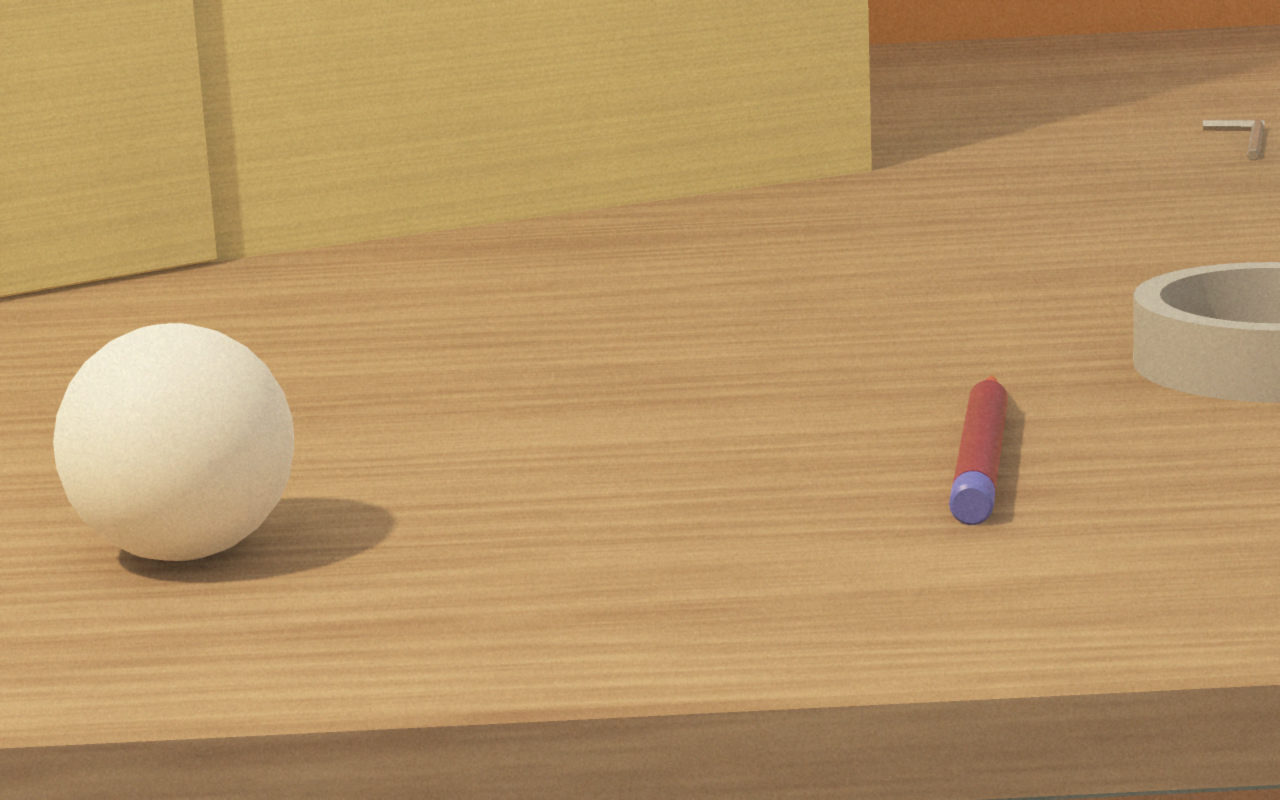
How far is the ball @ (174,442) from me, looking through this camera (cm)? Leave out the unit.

69.8

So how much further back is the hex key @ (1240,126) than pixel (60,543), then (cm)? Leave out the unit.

51.8

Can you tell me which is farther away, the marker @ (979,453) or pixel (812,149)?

pixel (812,149)

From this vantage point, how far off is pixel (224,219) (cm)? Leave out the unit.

109.8

